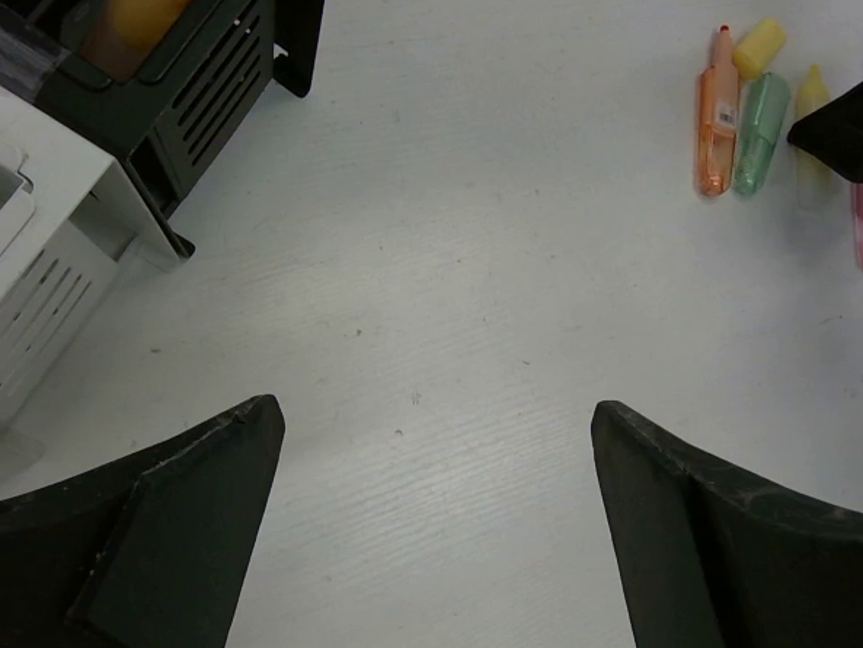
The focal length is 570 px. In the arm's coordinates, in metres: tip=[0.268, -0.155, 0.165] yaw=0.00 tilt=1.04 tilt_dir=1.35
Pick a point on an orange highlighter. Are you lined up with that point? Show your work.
Orange highlighter: pixel (719, 93)
Going straight down, the gripper lands at: (344, 414)
Offset right in the image ≈ 0.229 m
Offset up in the image ≈ 0.204 m
Image right, in the arm's axes = (cos(yaw), sin(yaw)) = (cos(0.00), sin(0.00)) = (1.000, 0.000)
Image up, in the arm's axes = (-sin(yaw), cos(yaw)) = (0.000, 1.000)
Move = offset right · image right + offset up · image up = 0.229 · (1.000, 0.000) + 0.204 · (0.000, 1.000) = (0.229, 0.204) m
New position = tip + move = (0.268, -0.155) + (0.229, 0.204) = (0.497, 0.049) m
Length of the move = √(0.229² + 0.204²) = 0.307 m
Lined up (within 0.02 m)? 0.307 ≥ 0.02, so no
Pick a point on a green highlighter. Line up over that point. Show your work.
Green highlighter: pixel (767, 102)
Going straight down, the gripper lands at: (344, 414)
Offset right in the image ≈ 0.270 m
Offset up in the image ≈ 0.206 m
Image right, in the arm's axes = (cos(yaw), sin(yaw)) = (cos(0.00), sin(0.00)) = (1.000, 0.000)
Image up, in the arm's axes = (-sin(yaw), cos(yaw)) = (0.000, 1.000)
Move = offset right · image right + offset up · image up = 0.270 · (1.000, 0.000) + 0.206 · (0.000, 1.000) = (0.270, 0.206) m
New position = tip + move = (0.268, -0.155) + (0.270, 0.206) = (0.538, 0.051) m
Length of the move = √(0.270² + 0.206²) = 0.340 m
Lined up before moving (within 0.02 m)? 0.340 ≥ 0.02, so no
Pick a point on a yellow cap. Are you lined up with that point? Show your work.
Yellow cap: pixel (761, 44)
Going straight down, the gripper lands at: (344, 414)
Offset right in the image ≈ 0.261 m
Offset up in the image ≈ 0.242 m
Image right, in the arm's axes = (cos(yaw), sin(yaw)) = (cos(0.00), sin(0.00)) = (1.000, 0.000)
Image up, in the arm's axes = (-sin(yaw), cos(yaw)) = (0.000, 1.000)
Move = offset right · image right + offset up · image up = 0.261 · (1.000, 0.000) + 0.242 · (0.000, 1.000) = (0.261, 0.242) m
New position = tip + move = (0.268, -0.155) + (0.261, 0.242) = (0.529, 0.087) m
Length of the move = √(0.261² + 0.242²) = 0.356 m
Lined up (within 0.02 m)? 0.356 ≥ 0.02, so no
